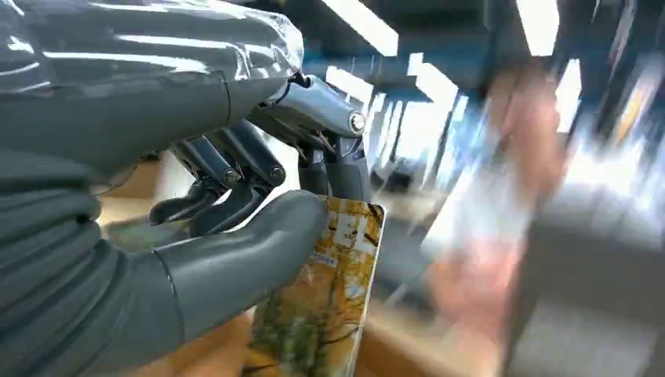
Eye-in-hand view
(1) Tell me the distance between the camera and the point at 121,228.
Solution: 625 mm
